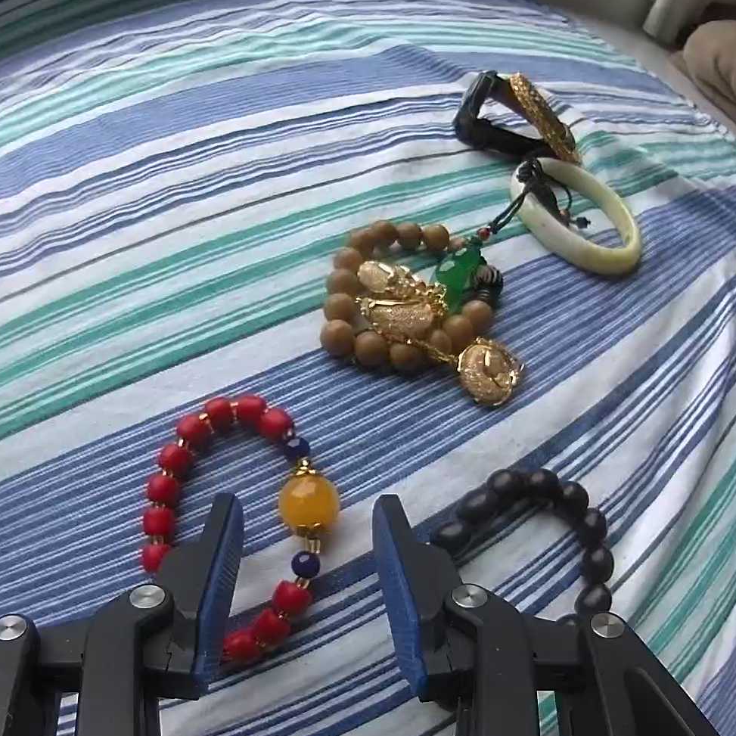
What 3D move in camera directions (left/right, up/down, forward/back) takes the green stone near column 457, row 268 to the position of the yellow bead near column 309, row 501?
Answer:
Left: 0.057m, down: 0.076m, back: 0.046m.
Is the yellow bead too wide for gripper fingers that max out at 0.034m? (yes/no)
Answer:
No.
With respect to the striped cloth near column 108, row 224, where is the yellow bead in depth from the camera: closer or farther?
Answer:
Closer.
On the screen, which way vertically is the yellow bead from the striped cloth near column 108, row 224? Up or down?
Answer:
Down.
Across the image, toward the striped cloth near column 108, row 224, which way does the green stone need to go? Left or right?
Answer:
Left.
